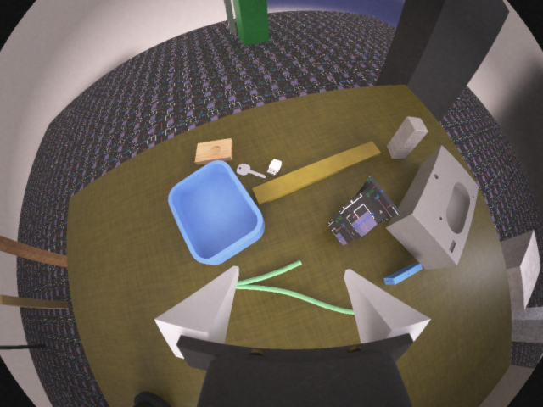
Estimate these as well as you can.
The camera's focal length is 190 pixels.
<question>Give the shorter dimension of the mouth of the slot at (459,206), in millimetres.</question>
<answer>48 millimeters</answer>
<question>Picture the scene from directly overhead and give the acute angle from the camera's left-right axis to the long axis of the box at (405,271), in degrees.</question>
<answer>15°</answer>
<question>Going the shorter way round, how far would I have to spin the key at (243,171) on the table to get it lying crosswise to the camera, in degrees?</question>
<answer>24°</answer>
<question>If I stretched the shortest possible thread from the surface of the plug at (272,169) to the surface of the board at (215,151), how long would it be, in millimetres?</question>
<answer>69 millimeters</answer>
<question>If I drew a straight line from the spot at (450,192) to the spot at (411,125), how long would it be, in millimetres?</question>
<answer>125 millimeters</answer>
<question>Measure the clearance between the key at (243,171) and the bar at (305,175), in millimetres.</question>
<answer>11 millimeters</answer>
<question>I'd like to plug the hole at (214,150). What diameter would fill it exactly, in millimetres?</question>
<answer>22 millimeters</answer>
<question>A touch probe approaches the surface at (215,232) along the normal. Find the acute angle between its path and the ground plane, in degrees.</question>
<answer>90°</answer>
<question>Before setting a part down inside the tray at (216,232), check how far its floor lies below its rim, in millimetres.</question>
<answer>29 millimeters</answer>
